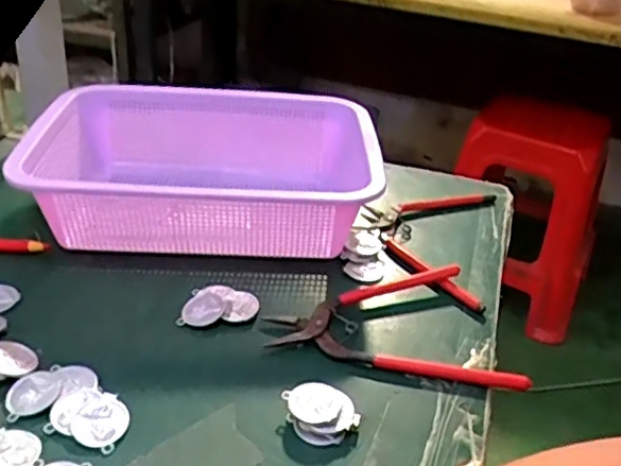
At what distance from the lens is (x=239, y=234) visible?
47.8 centimetres

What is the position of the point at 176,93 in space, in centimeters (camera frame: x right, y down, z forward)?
(-11.9, -12.4, 58.3)

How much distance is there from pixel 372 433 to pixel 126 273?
21.8 cm

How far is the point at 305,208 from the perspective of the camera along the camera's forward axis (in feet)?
1.47

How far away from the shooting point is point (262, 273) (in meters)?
0.48

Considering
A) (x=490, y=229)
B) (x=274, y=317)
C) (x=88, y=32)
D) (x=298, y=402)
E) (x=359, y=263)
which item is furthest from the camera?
(x=88, y=32)

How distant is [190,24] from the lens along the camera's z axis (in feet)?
6.04

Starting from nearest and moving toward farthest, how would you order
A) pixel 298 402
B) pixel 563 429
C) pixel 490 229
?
pixel 298 402, pixel 490 229, pixel 563 429

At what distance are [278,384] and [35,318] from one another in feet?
0.55

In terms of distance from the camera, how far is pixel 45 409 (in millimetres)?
364

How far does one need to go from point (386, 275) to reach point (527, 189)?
1729 mm

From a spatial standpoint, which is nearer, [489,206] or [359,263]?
[359,263]

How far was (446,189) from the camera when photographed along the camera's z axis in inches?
25.36

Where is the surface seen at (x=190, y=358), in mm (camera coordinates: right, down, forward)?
(-74, 77, 405)

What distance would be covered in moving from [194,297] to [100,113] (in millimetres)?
219

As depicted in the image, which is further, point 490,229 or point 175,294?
point 490,229

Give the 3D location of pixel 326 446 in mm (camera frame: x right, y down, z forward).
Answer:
(9, 117, 359)

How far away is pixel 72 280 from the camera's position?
467mm

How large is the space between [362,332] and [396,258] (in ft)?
0.31

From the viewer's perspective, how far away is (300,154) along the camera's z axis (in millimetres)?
604

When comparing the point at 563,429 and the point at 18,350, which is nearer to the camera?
the point at 18,350

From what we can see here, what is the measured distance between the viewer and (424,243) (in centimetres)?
54.2

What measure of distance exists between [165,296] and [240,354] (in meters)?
0.08
